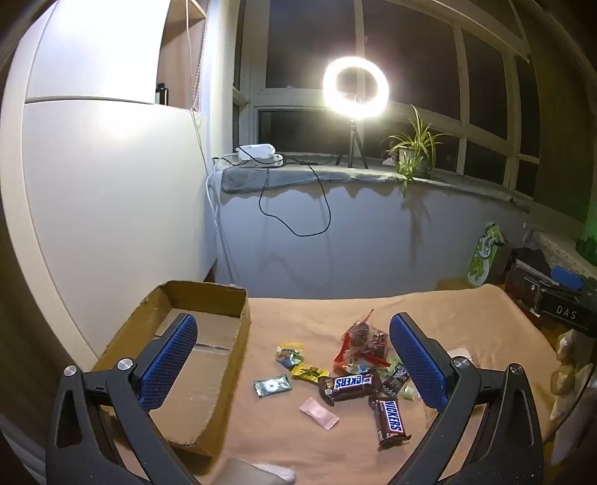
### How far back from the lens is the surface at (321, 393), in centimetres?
24.8 cm

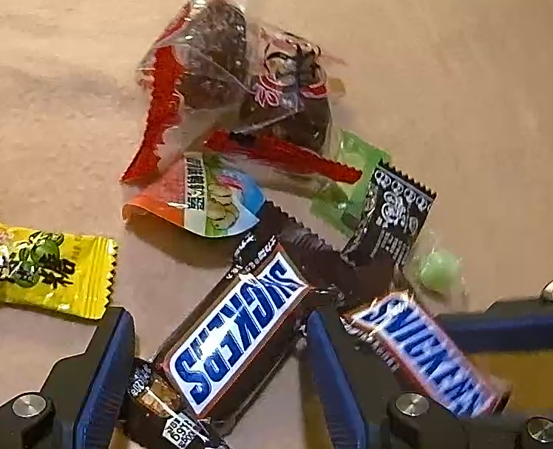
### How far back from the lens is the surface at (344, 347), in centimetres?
10.1 cm

